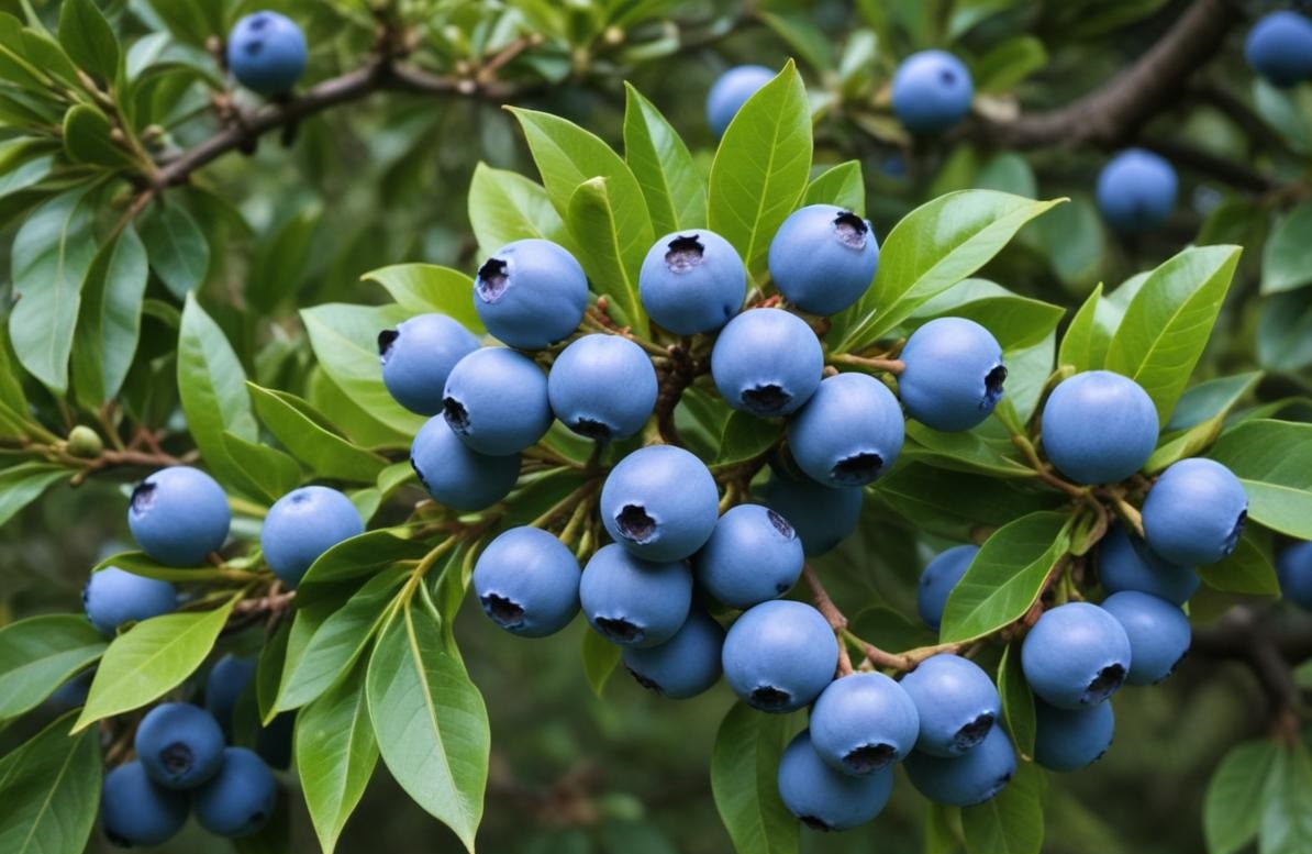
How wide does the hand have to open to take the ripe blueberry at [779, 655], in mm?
15
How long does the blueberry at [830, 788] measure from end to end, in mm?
15
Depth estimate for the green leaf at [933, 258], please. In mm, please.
251
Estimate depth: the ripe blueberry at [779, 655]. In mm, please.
232
